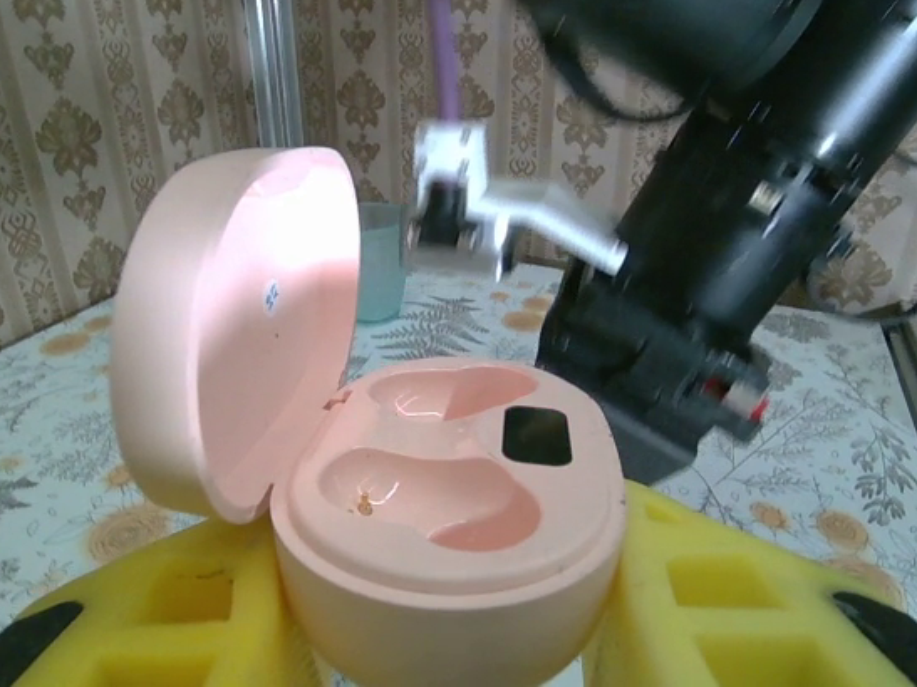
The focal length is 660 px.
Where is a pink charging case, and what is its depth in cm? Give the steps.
Location: (446, 557)
Edges: (141, 226), (579, 652)
Span in pixels = √((579 - 141)² + (652 - 226)²) = 611 px
Real span ≈ 5.9 cm
Depth = focal length × real span / span in pixels = 660 × 5.9 / 611 = 6.4 cm
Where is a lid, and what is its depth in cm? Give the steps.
Location: (233, 305)
Edges: (216, 515), (249, 150)
Span in pixels = √((249 - 216)² + (515 - 150)²) = 366 px
Real span ≈ 3.7 cm
Depth = focal length × real span / span in pixels = 660 × 3.7 / 366 = 6.7 cm
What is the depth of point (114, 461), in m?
0.431
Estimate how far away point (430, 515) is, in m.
0.073
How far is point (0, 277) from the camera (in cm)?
57.1
